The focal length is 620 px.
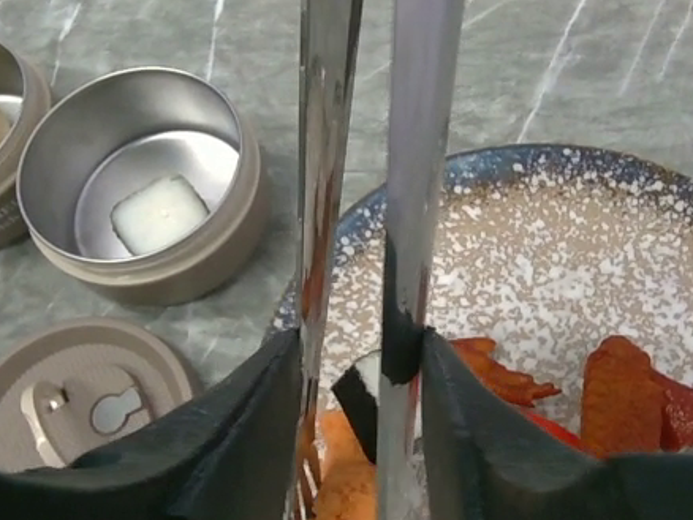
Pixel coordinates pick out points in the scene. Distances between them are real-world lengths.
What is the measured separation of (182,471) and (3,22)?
0.45 m

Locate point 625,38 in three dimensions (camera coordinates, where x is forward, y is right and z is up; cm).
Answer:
(36.9, 16.9, 13.4)

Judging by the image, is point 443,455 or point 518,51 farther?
point 518,51

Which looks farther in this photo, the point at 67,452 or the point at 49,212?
the point at 49,212

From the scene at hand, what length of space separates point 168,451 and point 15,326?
291 mm

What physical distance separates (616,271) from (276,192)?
18.3 cm

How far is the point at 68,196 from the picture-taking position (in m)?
0.32

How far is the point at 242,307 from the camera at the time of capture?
321 mm

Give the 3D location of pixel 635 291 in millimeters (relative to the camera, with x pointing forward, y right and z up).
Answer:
(293, 140, -15)

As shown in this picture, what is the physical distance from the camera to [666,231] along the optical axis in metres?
0.30

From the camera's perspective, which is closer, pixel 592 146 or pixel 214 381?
pixel 214 381

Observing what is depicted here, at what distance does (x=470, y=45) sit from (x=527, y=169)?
10.5cm

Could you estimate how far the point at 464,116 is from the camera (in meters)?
0.36

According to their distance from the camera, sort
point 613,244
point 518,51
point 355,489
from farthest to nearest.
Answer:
point 518,51 → point 613,244 → point 355,489

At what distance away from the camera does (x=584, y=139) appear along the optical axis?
34.2cm

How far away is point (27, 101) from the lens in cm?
32.1

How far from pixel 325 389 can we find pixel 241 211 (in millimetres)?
92

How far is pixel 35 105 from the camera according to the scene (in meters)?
0.32

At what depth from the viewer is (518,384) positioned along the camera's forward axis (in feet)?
0.87

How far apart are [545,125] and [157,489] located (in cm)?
33.0

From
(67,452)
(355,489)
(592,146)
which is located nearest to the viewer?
(355,489)

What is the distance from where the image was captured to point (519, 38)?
0.38m

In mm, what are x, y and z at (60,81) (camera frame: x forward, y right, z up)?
(398, -178, 111)
